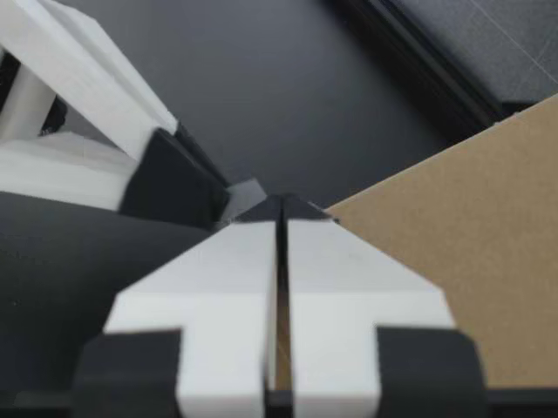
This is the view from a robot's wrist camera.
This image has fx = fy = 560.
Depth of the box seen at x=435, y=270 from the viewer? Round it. 0.15 meters
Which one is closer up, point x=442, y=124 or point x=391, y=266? point x=391, y=266
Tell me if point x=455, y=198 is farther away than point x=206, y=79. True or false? false
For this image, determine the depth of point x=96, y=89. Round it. 0.12 meters
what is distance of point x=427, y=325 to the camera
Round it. 0.06 meters
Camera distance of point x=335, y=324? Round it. 0.06 meters
